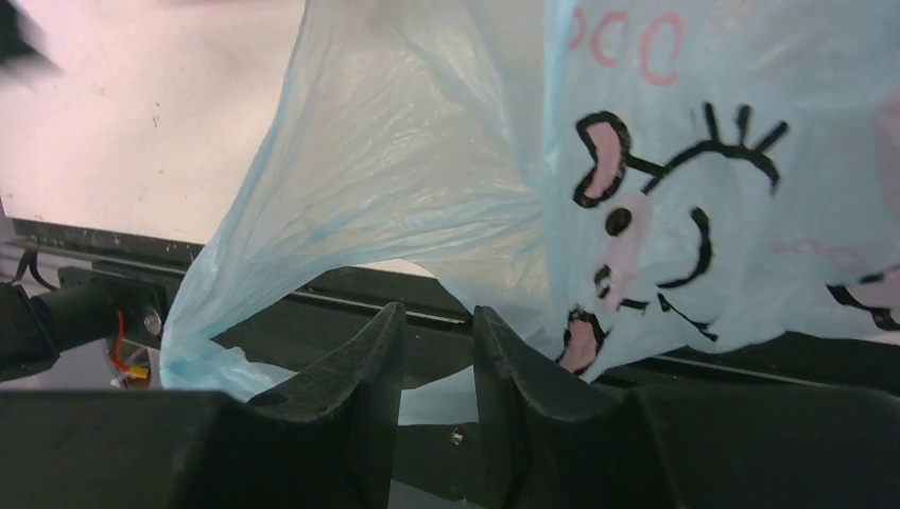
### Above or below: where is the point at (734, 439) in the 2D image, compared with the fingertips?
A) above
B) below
B

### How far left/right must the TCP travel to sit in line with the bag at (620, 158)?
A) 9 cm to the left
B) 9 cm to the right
B

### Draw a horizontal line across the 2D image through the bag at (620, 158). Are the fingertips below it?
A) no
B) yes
B

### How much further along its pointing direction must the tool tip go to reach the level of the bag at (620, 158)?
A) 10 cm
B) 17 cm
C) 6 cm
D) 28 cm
A

